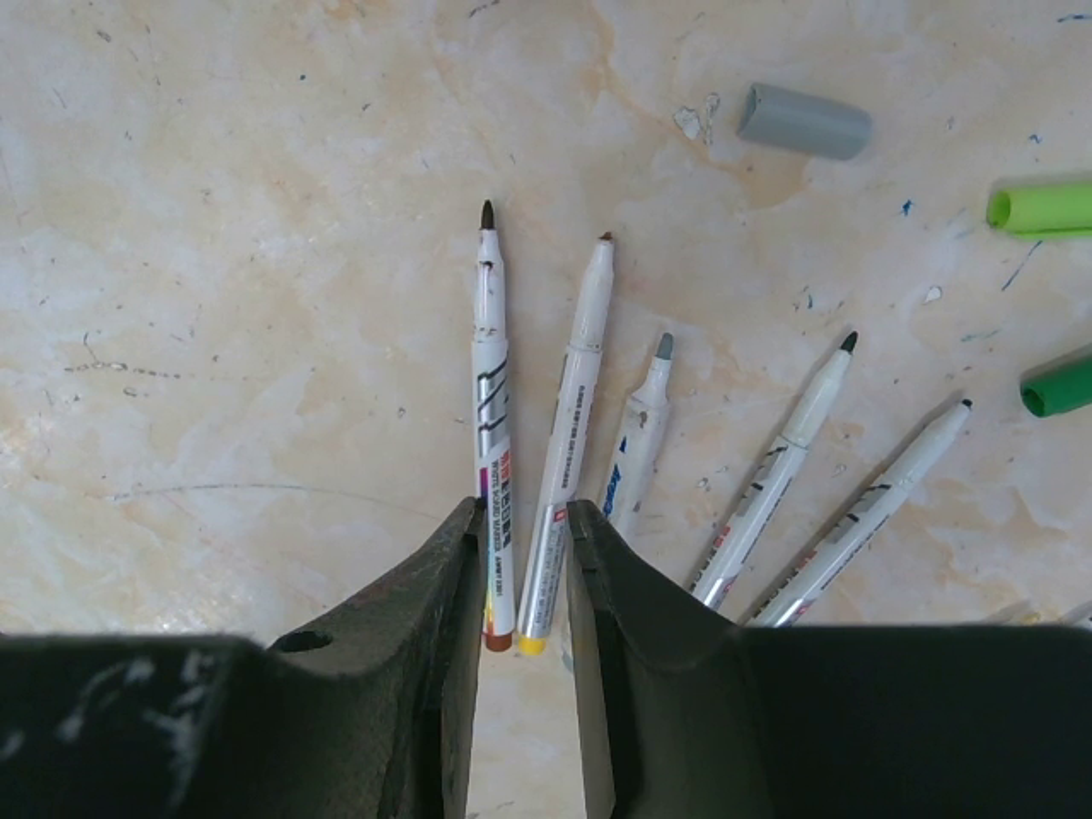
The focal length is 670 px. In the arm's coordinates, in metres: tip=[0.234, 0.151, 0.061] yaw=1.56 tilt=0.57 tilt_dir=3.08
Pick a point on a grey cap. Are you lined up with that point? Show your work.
Grey cap: at (782, 118)
Spot straight below the gripper: (525, 433)
Gap right in the image ~ 0.061 m
Gap up in the image ~ 0.085 m
Image right, in the arm's axes = (cos(yaw), sin(yaw)) = (cos(1.56), sin(1.56)) = (0.011, 1.000)
Image up, in the arm's axes = (-sin(yaw), cos(yaw)) = (-1.000, 0.011)
Move = gap right * image right + gap up * image up = 0.061 * (0.011, 1.000) + 0.085 * (-1.000, 0.011) = (-0.084, 0.062) m
Goal = tip + move = (0.234, 0.151) + (-0.084, 0.062) = (0.150, 0.213) m
Length of the move = sqrt((-0.084)**2 + 0.062**2) = 0.104 m
Lined up (within 0.02 m)? 0.104 >= 0.02, so no
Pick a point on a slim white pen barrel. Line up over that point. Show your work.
Slim white pen barrel: at (889, 493)
Spot straight below the gripper: (525, 433)
Gap right in the image ~ 0.107 m
Gap up in the image ~ -0.016 m
Image right, in the arm's axes = (cos(yaw), sin(yaw)) = (cos(1.56), sin(1.56)) = (0.011, 1.000)
Image up, in the arm's axes = (-sin(yaw), cos(yaw)) = (-1.000, 0.011)
Move = gap right * image right + gap up * image up = 0.107 * (0.011, 1.000) + (-0.016) * (-1.000, 0.011) = (0.017, 0.107) m
Goal = tip + move = (0.234, 0.151) + (0.017, 0.107) = (0.251, 0.258) m
Length of the move = sqrt(0.017**2 + 0.107**2) = 0.108 m
Lined up before moving (within 0.02 m)? 0.108 >= 0.02, so no
